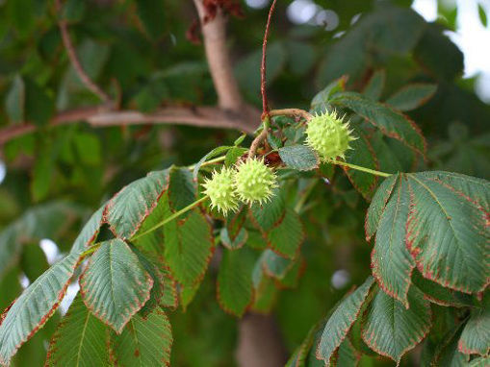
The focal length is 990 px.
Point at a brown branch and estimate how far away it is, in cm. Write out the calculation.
Location: (291, 113)
Edges: (270, 111), (311, 115)
Size in the image = √((311 - 270)² + (115 - 111)²) = 41 px
Real size ≈ 3.7 cm
Depth = focal length · real size / size in the image = 990 · 3.7 / 41 = 89.3 cm
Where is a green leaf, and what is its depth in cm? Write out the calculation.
Location: (394, 246)
Edges: (392, 296), (399, 176)
Size in the image = √((399 - 392)² + (296 - 176)²) = 120 px
Real size ≈ 10.0 cm
Depth = focal length · real size / size in the image = 990 · 10.0 / 120 = 82.5 cm
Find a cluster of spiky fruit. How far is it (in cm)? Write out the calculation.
Location: (241, 185)
Edges: (206, 194), (274, 174)
Size in the image = √((274 - 206)² + (194 - 174)²) = 71 px
Real size ≈ 6.1 cm
Depth = focal length · real size / size in the image = 990 · 6.1 / 71 = 85.1 cm
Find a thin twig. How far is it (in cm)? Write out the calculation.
Location: (170, 217)
Edges: (132, 240), (208, 196)
Size in the image = √((208 - 132)² + (240 - 196)²) = 88 px
Real size ≈ 8.1 cm
Depth = focal length · real size / size in the image = 990 · 8.1 / 88 = 91.1 cm
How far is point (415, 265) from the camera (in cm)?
80.9
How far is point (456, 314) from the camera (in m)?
0.908
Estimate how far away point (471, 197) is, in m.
0.821
